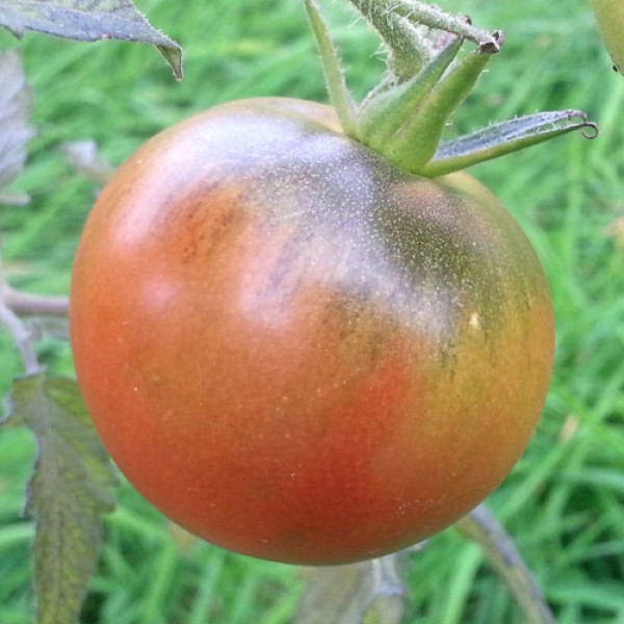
Operator: Find the true width of the tomato at <307, 336>. Use a full sentence.
Robot: The real-world width of the tomato at <307, 336> is close to 4.9 cm.
Operator: What is the distance between the camera and the tomato at <307, 336>? Use a full sentence.
Robot: From the lens, the tomato at <307, 336> is about 14.7 cm away.
